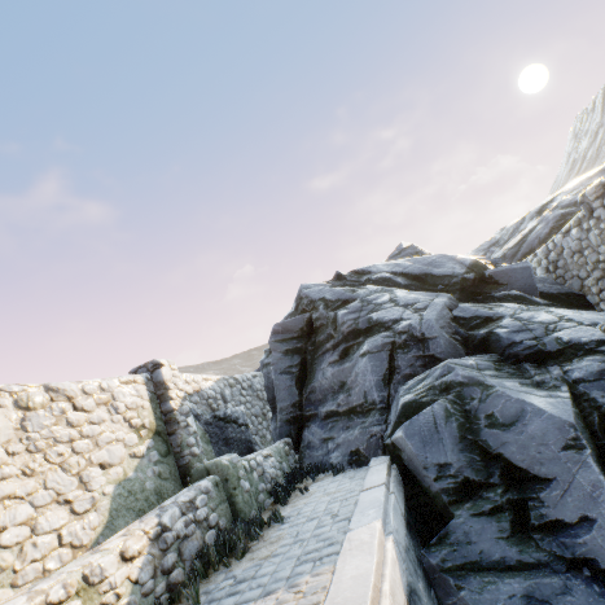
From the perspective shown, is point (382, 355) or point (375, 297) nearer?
point (382, 355)

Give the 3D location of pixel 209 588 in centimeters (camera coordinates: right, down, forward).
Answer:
(-104, 319, 450)

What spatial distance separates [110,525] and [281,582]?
259 centimetres

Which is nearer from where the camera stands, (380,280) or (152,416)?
(152,416)

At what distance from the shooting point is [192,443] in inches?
289

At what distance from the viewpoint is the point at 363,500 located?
516 cm

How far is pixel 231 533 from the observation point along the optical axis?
18.5ft

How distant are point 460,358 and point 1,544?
7.41 m

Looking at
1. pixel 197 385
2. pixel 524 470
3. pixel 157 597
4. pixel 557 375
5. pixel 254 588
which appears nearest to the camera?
pixel 254 588

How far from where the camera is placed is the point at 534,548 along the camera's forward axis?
5.51 m

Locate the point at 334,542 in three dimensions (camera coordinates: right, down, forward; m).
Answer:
(0.36, 2.64, 4.47)

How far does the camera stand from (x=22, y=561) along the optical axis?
4000 millimetres

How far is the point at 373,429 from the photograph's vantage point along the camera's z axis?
7.69 m

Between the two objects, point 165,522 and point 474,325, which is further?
point 474,325

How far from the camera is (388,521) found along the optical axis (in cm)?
452

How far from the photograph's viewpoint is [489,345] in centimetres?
798

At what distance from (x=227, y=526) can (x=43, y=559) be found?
2.54 metres

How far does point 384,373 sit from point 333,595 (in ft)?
17.9

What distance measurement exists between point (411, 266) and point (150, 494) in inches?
320

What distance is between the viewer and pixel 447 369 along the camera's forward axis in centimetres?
708

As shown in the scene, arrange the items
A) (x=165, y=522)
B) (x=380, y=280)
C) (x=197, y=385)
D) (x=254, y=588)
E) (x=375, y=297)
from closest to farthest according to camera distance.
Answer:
(x=254, y=588)
(x=165, y=522)
(x=197, y=385)
(x=375, y=297)
(x=380, y=280)

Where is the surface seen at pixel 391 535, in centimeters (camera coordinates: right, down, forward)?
(90, 235, 410)

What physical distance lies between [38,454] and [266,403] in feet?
27.0
